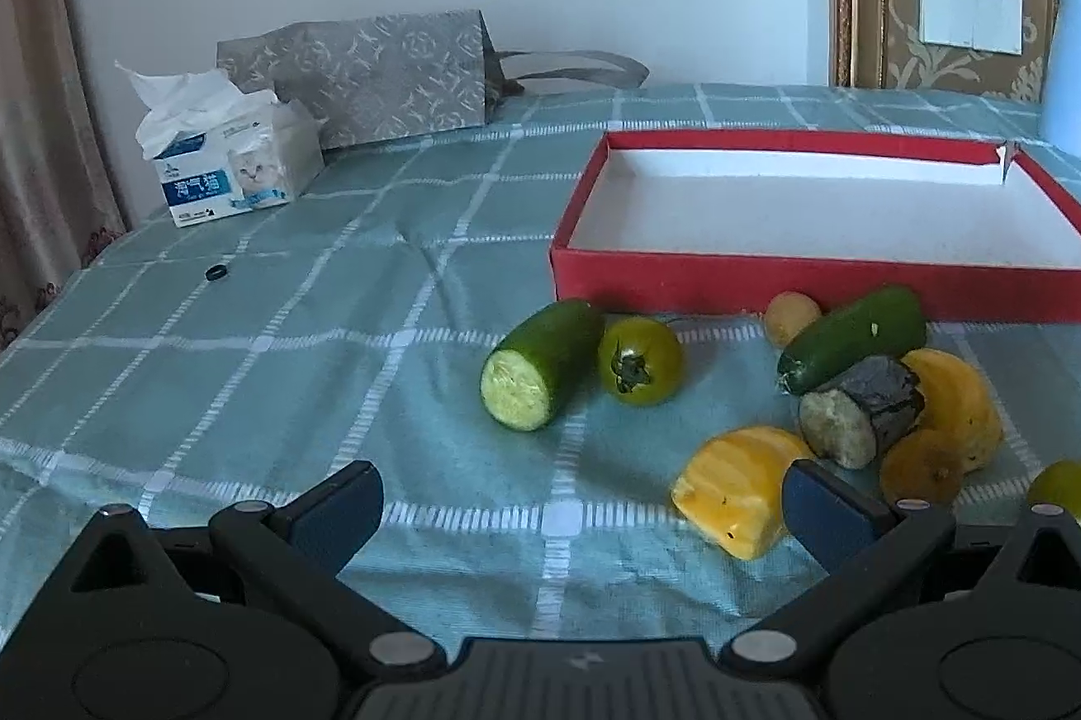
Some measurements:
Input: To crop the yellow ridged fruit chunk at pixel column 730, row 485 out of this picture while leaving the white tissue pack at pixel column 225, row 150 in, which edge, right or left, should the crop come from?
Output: right
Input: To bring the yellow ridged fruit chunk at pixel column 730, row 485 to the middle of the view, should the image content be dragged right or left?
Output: left
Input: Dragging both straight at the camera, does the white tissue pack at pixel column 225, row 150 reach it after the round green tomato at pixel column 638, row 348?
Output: yes
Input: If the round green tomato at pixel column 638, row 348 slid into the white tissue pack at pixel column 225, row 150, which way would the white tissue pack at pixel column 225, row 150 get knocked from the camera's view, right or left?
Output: left
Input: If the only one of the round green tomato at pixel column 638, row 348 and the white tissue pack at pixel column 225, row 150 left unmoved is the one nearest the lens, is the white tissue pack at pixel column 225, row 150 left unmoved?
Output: no
